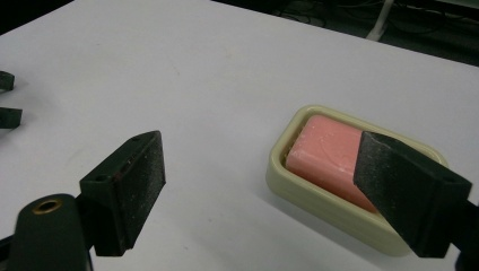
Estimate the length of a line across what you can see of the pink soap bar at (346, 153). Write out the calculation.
Actual size: about 5.4 cm
Endpoints: (328, 190), (359, 129)
Size in pixels = sqrt((359 - 328)^2 + (190 - 129)^2) = 68 px
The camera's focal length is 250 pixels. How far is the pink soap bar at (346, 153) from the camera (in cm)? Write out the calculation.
Depth = focal length * actual size / size in pixels = 250 * 5.4 / 68 = 19.9 cm
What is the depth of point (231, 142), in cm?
24.8
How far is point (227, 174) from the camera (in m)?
0.227
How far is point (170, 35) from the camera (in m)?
0.374
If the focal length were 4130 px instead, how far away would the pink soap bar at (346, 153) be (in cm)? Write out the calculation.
Depth = focal length * actual size / size in pixels = 4130 * 5.4 / 68 = 328.0 cm
